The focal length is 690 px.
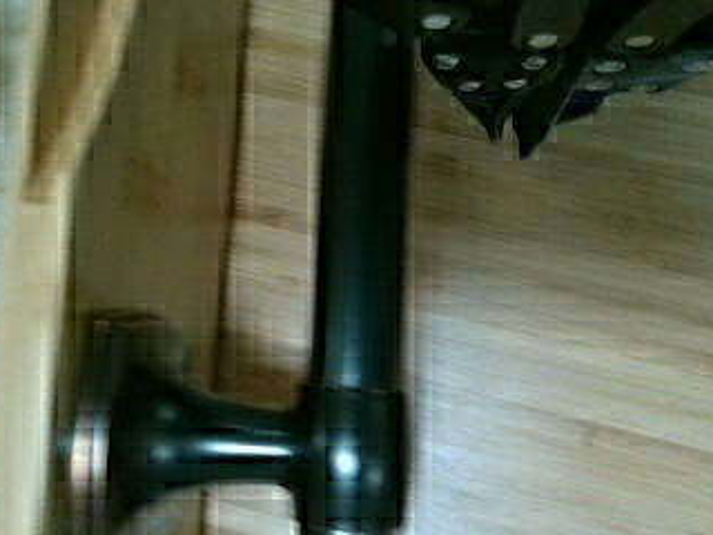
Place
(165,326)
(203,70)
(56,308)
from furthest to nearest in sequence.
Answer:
(203,70) → (165,326) → (56,308)

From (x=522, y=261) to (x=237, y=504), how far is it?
0.117 m

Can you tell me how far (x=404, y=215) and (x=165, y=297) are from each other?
6.6 centimetres

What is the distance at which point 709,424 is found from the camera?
0.670ft

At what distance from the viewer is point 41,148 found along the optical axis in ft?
0.436

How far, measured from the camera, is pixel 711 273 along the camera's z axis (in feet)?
0.692

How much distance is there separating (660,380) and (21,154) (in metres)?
0.182

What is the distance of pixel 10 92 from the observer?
0.750ft

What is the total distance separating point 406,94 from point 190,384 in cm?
8.3

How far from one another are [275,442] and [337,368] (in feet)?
0.065

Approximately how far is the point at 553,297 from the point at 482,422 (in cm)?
4.5

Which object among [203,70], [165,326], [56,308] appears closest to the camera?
[56,308]

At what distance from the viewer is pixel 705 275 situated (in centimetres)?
21.1

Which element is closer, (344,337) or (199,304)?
(344,337)

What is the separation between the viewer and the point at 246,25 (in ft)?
0.775

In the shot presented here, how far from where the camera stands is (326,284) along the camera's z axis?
0.154 metres

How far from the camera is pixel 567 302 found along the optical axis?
0.703 feet

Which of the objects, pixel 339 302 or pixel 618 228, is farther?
pixel 618 228

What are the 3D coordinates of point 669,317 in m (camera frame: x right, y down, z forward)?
(0.097, 0.016, 0.210)

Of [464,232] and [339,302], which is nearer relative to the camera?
[339,302]

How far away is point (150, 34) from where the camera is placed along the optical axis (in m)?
0.163

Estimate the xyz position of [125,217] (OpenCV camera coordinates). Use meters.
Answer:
(-0.051, -0.011, 0.154)

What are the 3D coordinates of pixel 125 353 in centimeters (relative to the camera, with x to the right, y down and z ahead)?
(-4.6, 1.7, 14.1)
